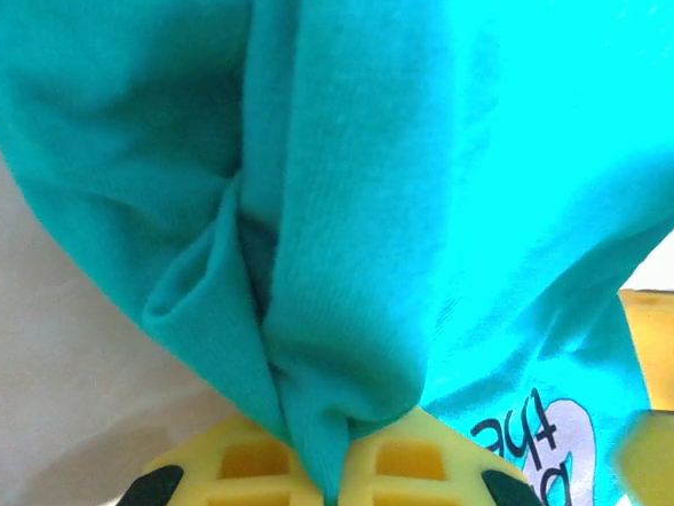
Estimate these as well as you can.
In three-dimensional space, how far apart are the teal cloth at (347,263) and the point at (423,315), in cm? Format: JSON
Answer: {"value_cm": 1.5}
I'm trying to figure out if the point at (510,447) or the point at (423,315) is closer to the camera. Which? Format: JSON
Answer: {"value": "point at (423,315)"}
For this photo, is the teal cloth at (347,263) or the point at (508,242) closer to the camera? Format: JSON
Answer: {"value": "teal cloth at (347,263)"}
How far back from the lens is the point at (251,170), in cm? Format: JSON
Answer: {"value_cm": 6.7}
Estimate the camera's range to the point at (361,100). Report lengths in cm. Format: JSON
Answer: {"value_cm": 5.8}
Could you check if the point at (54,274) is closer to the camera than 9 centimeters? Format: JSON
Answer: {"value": true}
